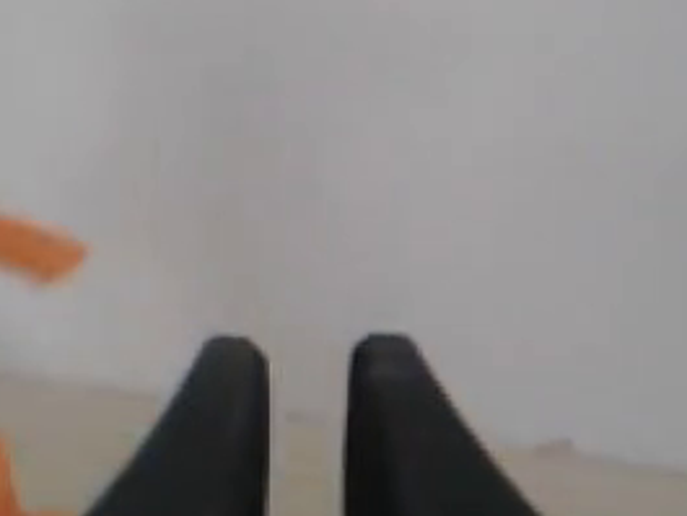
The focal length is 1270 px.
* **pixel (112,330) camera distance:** 73 centimetres
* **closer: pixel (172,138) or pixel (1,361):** pixel (172,138)
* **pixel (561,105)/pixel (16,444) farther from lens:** pixel (16,444)
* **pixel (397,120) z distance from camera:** 61 centimetres
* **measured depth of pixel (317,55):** 61 centimetres
